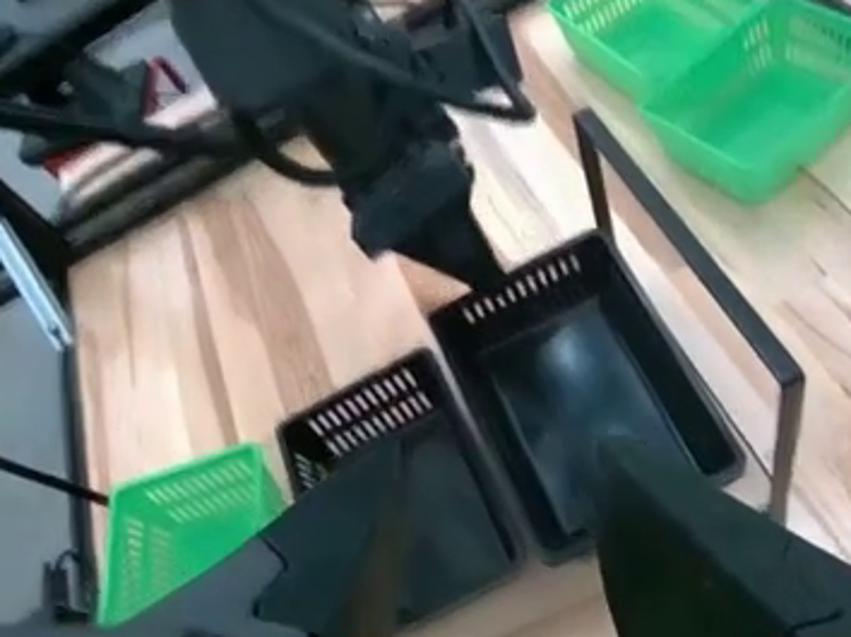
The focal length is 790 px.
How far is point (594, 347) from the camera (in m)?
0.522
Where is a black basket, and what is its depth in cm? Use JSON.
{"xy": [397, 402], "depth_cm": 53.8}
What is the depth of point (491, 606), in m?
0.457
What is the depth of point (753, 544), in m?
0.072
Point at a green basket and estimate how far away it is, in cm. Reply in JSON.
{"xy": [188, 513], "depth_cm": 53.9}
